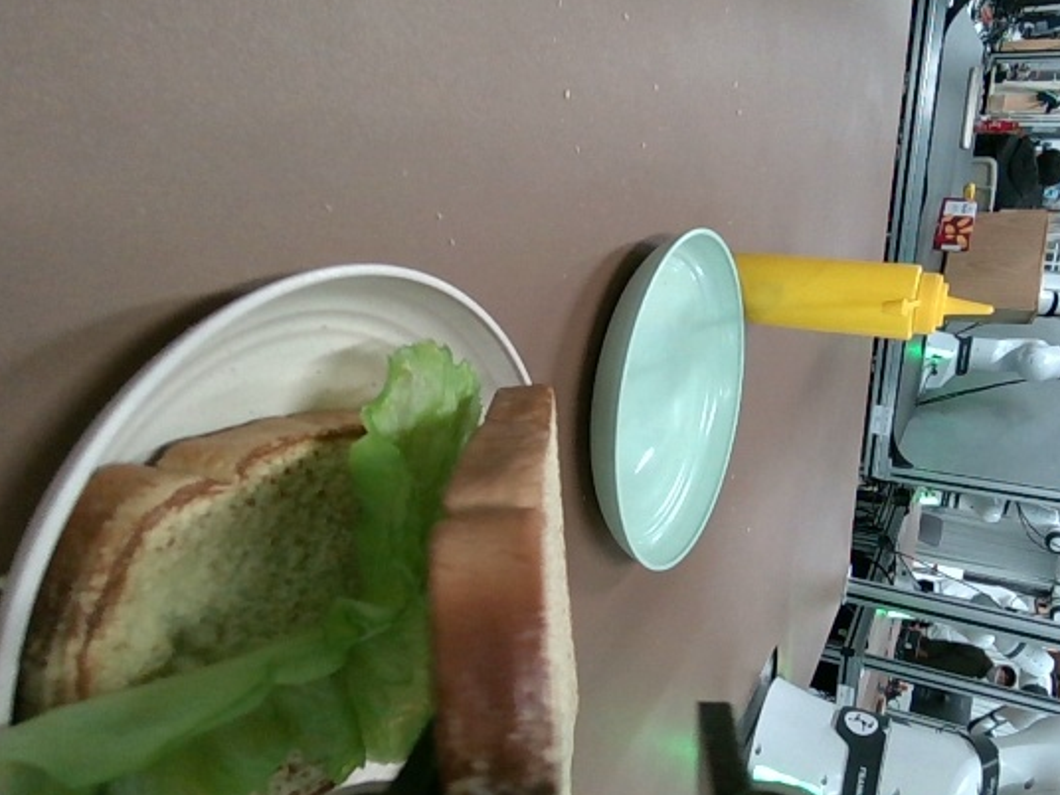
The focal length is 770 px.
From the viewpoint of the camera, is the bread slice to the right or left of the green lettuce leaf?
left
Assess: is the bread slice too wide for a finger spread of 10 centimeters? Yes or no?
No.
